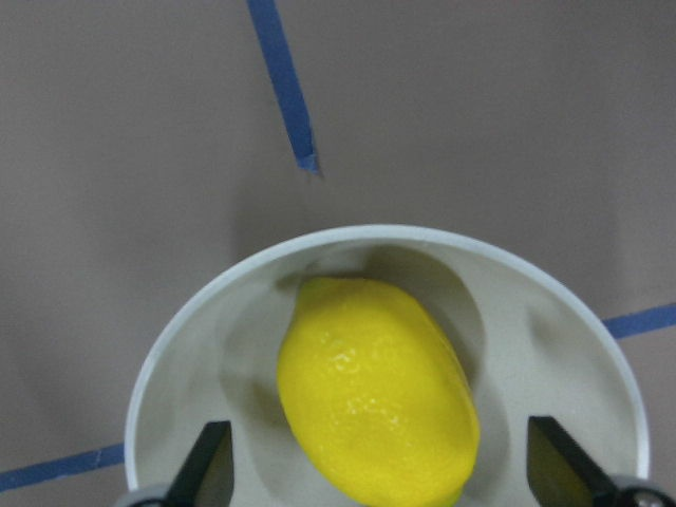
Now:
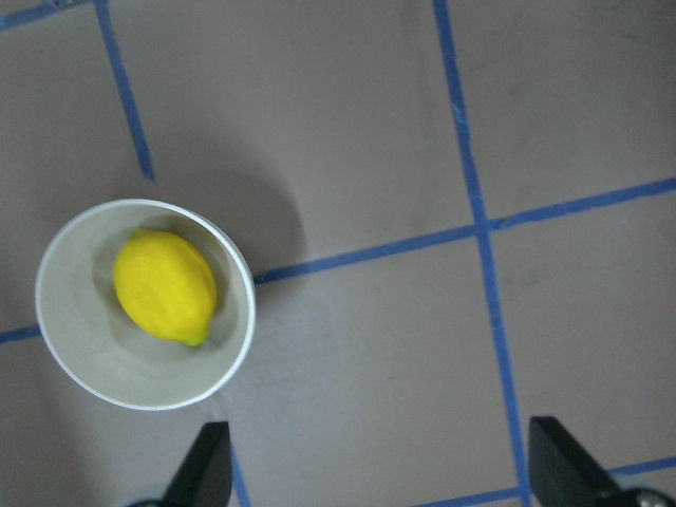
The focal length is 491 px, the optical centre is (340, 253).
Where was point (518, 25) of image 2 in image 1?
out of view
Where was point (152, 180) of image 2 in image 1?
[317, 170]
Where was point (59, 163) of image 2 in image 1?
[129, 149]
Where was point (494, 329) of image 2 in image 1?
out of view
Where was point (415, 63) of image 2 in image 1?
out of view
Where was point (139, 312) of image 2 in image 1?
[346, 467]
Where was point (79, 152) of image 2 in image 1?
[168, 124]
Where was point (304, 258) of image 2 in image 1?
[626, 306]
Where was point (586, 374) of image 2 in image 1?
out of view
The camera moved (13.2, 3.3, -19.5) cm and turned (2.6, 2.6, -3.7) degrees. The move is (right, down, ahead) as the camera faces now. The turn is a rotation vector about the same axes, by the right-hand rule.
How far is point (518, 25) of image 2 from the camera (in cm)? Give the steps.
In image 1: out of view, so can't triangulate
Depth by eye ≈ 35.4 cm
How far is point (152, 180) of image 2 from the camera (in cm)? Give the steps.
In image 1: (317, 170)
Lens distortion: small
Without the rotation = (317, 170) rotated by (-2.6, -2.6, 3.7) degrees = (300, 191)
Disparity in x = 300 - 152 = 148 px
Pixels from centre = 300 - 340 = -40 px
Depth = (focal length * move right - pixels from centre * move ahead) / disparity = (491 * 13.2 - (-40) * (-19.5)) / 148 = (6481.2 - 780) / 148 = 5701.2 / 148 = 38.5 cm
